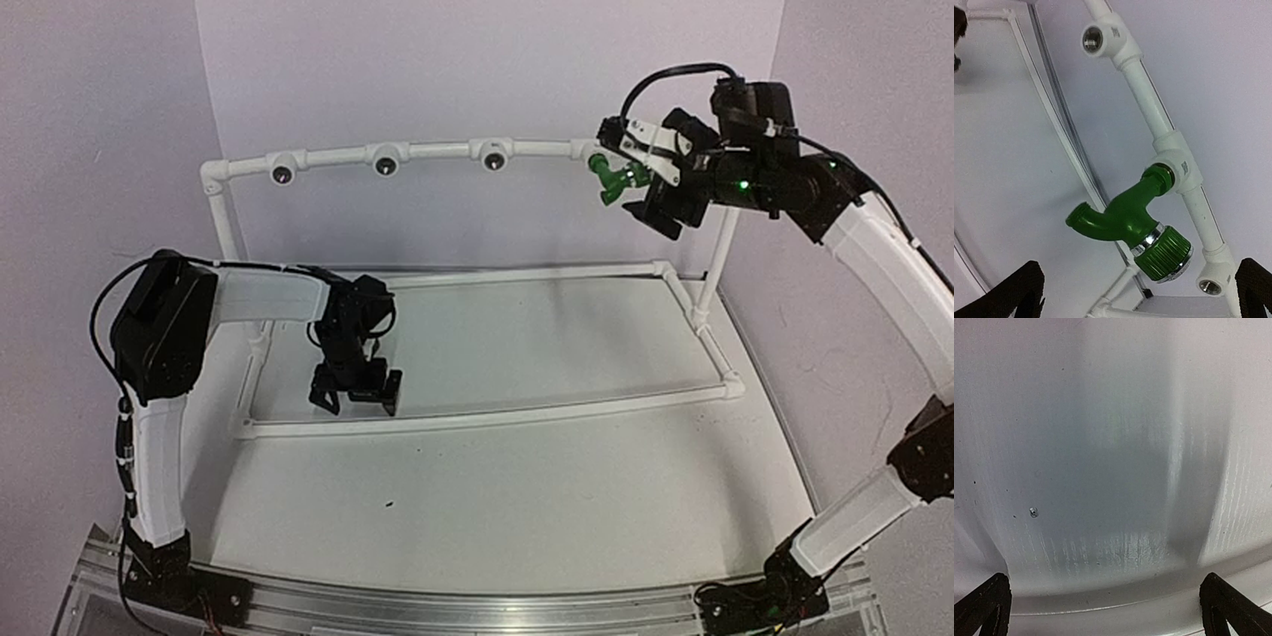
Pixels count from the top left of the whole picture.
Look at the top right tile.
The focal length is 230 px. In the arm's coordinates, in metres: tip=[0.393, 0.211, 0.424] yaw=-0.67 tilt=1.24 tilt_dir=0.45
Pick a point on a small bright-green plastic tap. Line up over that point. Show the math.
Small bright-green plastic tap: at (1126, 218)
Where the gripper would land: (968, 261)
Gap right in the picture ≈ 0.033 m
Gap up in the picture ≈ 0.042 m
Picture right, in the arm's axes = (cos(yaw), sin(yaw)) = (cos(-0.67), sin(-0.67)) = (0.784, -0.621)
Picture up, in the arm's axes = (-sin(yaw), cos(yaw)) = (0.621, 0.784)
Move = gap right × picture right + gap up × picture up = 0.033 × (0.784, -0.621) + 0.042 × (0.621, 0.784) = (0.052, 0.012) m
Goal = tip + move = (0.393, 0.211) + (0.052, 0.012) = (0.445, 0.223) m
Distance to move = √(0.052² + 0.012²) = 0.053 m
Lined up before moving (within 0.02 m)? 0.053 ≥ 0.02, so no
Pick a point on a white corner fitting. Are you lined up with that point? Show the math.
White corner fitting: at (1212, 285)
Where the gripper would land: (968, 261)
Gap right in the picture ≈ 0.175 m
Gap up in the picture ≈ -0.010 m
Picture right, in the arm's axes = (cos(yaw), sin(yaw)) = (cos(-0.67), sin(-0.67)) = (0.784, -0.621)
Picture up, in the arm's axes = (-sin(yaw), cos(yaw)) = (0.621, 0.784)
Move = gap right × picture right + gap up × picture up = 0.175 × (0.784, -0.621) + (-0.010) × (0.621, 0.784) = (0.131, -0.117) m
Goal = tip + move = (0.393, 0.211) + (0.131, -0.117) = (0.524, 0.094) m
Distance to move = √(0.131² + (-0.117)²) = 0.176 m
Lined up (within 0.02 m)? 0.176 ≥ 0.02, so no
